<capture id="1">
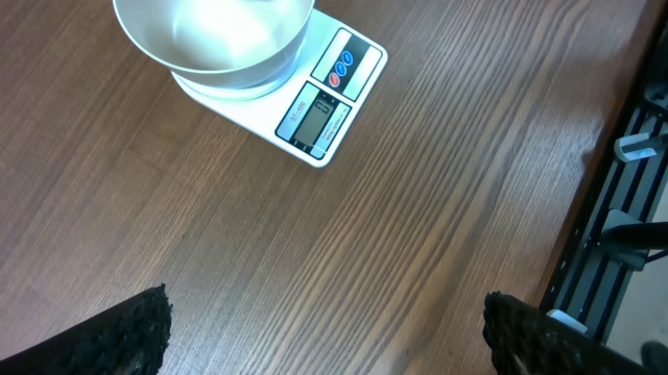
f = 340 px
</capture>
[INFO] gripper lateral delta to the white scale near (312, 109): Left 23 millimetres.
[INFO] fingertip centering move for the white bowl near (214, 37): Left 120 millimetres, up 60 millimetres.
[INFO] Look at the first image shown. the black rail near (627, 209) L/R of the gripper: Right.
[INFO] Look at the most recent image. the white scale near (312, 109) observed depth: 347 millimetres.
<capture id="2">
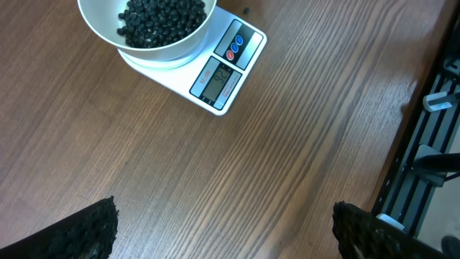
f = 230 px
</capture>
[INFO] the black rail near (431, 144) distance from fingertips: 391 millimetres.
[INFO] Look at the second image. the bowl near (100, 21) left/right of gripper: Left.
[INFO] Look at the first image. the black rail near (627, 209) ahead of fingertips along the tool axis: 234 millimetres.
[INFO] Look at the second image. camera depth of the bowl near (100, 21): 290 millimetres.
